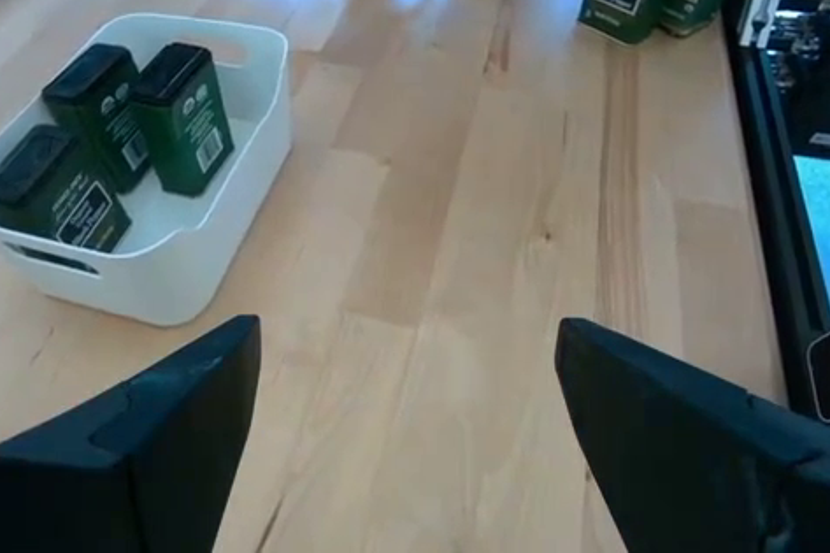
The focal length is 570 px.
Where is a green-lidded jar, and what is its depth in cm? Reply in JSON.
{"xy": [48, 199], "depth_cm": 30.2}
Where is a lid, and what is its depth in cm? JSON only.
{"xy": [48, 141], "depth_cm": 31.0}
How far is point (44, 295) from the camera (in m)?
0.352
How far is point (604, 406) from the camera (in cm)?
8.7
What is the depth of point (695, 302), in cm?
32.2
